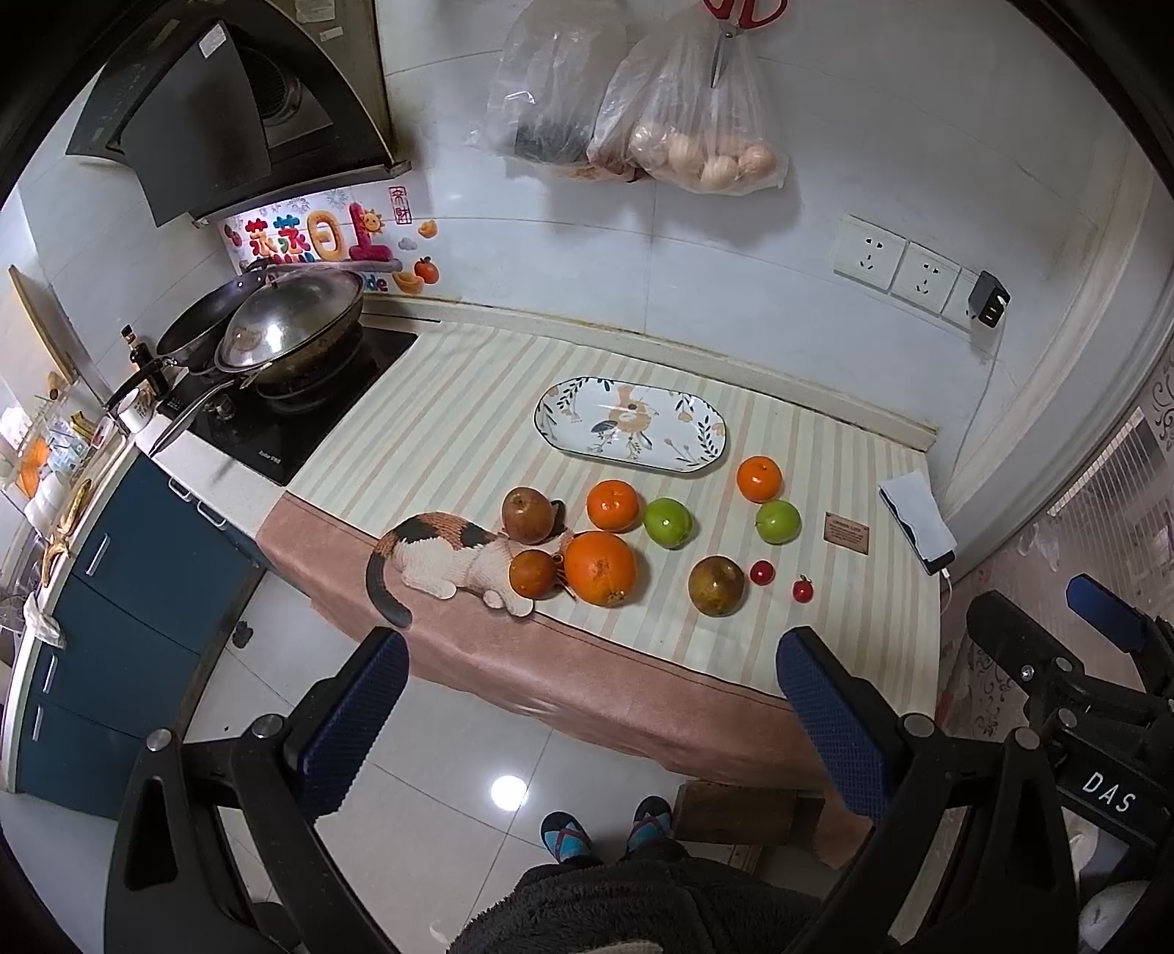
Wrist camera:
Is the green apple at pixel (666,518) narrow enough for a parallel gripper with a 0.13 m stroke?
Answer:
Yes.
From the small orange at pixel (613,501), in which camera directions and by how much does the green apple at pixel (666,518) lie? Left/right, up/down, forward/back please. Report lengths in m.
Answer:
Right: 0.060 m; down: 0.019 m; back: 0.013 m.
